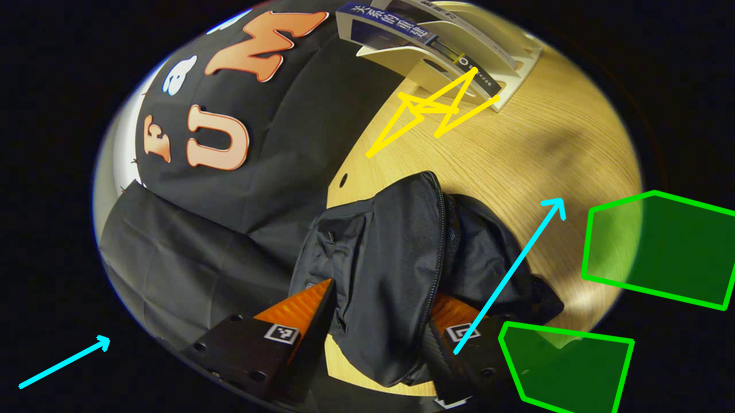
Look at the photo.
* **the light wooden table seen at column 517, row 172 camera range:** 136 mm
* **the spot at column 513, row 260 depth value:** 95 mm
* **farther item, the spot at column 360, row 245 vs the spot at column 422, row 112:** The spot at column 422, row 112
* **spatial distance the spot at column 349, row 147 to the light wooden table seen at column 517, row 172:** 638 mm
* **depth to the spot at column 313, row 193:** 808 mm
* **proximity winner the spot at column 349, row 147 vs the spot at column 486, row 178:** The spot at column 486, row 178
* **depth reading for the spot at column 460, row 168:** 208 mm
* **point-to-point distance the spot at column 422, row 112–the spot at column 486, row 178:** 250 mm
